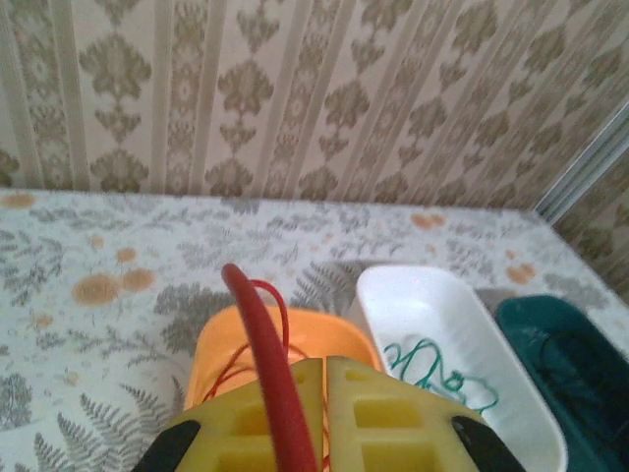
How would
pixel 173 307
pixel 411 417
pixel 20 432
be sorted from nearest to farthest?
pixel 411 417 < pixel 20 432 < pixel 173 307

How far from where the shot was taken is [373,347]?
1.214ft

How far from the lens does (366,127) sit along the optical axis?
561mm

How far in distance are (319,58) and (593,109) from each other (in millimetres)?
540

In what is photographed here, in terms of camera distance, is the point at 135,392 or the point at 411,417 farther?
the point at 135,392

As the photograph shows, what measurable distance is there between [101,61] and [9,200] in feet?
0.638

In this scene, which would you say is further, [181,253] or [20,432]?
[181,253]

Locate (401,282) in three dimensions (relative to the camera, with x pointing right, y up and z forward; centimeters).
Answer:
(10.4, -5.7, 47.5)

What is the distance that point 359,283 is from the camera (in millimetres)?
421

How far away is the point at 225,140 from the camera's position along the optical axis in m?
0.507

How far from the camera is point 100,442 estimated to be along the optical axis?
29.9cm

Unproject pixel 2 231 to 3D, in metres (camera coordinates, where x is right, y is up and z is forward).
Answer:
(-0.336, 0.005, 0.404)

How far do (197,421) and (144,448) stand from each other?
30.2cm

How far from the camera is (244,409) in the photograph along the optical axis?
0.234 feet

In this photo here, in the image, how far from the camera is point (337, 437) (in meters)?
0.060

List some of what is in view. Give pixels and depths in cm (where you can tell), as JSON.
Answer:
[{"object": "thin red cable", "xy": [260, 334]}, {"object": "teal tray", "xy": [550, 324], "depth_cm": 53.0}, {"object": "orange tray", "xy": [344, 339], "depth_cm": 37.9}, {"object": "green cable", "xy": [437, 369]}, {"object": "white tray", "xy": [423, 285], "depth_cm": 48.7}]

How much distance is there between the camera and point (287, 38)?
0.439 meters

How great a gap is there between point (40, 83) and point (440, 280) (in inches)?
19.75
